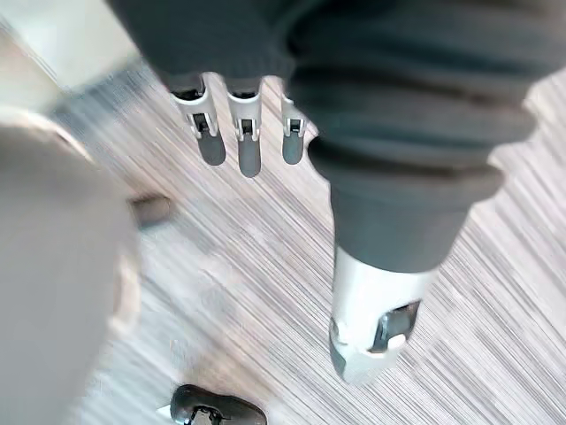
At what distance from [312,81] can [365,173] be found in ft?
0.116

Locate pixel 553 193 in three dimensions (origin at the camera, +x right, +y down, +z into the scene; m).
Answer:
(0.768, -0.071, 0.782)

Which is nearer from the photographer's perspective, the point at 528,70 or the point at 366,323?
the point at 528,70

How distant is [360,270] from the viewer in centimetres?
12.0

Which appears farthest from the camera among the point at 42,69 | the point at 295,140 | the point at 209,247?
the point at 209,247

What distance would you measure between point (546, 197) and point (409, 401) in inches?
26.97

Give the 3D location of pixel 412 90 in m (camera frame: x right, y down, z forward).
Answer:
(0.032, -0.033, 0.071)

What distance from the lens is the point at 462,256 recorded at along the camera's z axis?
0.689 m

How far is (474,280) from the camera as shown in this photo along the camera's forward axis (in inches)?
27.45

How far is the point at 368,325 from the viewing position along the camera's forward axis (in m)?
0.139

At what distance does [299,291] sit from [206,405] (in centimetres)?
29.1

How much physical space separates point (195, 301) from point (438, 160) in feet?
1.811

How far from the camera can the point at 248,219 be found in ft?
1.854

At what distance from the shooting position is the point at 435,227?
0.102 meters

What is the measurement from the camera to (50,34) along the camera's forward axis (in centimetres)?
33.5

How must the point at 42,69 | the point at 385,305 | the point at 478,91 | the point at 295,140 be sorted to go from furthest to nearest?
the point at 42,69
the point at 295,140
the point at 385,305
the point at 478,91

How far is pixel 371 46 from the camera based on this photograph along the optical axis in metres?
0.070

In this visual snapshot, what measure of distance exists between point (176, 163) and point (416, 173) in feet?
1.714

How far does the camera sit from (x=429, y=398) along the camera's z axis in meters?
0.663

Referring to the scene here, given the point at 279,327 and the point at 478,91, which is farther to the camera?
the point at 279,327

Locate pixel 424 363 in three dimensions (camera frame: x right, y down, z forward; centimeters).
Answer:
(33.0, 35.7, 66.2)

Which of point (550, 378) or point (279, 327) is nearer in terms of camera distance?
point (279, 327)

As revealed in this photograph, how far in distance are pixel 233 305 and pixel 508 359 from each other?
2.468 feet
